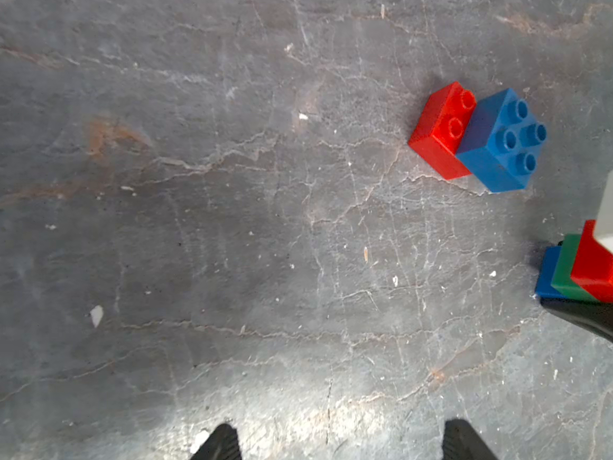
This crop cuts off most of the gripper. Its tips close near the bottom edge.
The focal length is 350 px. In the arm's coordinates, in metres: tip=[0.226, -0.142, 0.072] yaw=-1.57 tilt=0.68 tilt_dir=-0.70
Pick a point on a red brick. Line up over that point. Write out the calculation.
Red brick: at (439, 131)
Spot straight below the gripper: (269, 376)
Gap right in the image ≈ 0.076 m
Gap up in the image ≈ 0.104 m
Image right, in the arm's axes = (cos(yaw), sin(yaw)) = (cos(-1.57), sin(-1.57)) = (0.001, -1.000)
Image up, in the arm's axes = (-sin(yaw), cos(yaw)) = (1.000, 0.001)
Move = gap right × image right + gap up × image up = 0.076 × (0.001, -1.000) + 0.104 × (1.000, 0.001) = (0.104, -0.076) m
New position = tip + move = (0.226, -0.142) + (0.104, -0.076) = (0.330, -0.218) m
Distance to move = √(0.104² + (-0.076)²) = 0.129 m
Lined up already (within 0.02 m)? 0.129 ≥ 0.02, so no
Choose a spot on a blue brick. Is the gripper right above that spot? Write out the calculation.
Blue brick: at (502, 141)
Spot straight below the gripper: (269, 376)
Gap right in the image ≈ 0.091 m
Gap up in the image ≈ 0.095 m
Image right, in the arm's axes = (cos(yaw), sin(yaw)) = (cos(-1.57), sin(-1.57)) = (0.001, -1.000)
Image up, in the arm's axes = (-sin(yaw), cos(yaw)) = (1.000, 0.001)
Move = gap right × image right + gap up × image up = 0.091 × (0.001, -1.000) + 0.095 × (1.000, 0.001) = (0.095, -0.091) m
New position = tip + move = (0.226, -0.142) + (0.095, -0.091) = (0.321, -0.233) m
Distance to move = √(0.095² + (-0.091)²) = 0.132 m
Lined up (within 0.02 m)? 0.132 ≥ 0.02, so no
